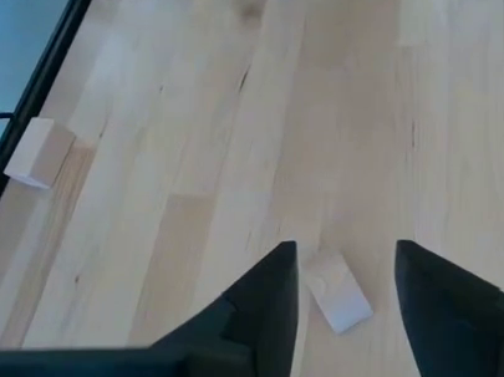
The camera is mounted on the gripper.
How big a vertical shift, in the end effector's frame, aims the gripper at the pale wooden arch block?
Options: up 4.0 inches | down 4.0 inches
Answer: down 4.0 inches
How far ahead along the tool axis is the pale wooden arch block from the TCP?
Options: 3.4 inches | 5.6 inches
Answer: 5.6 inches
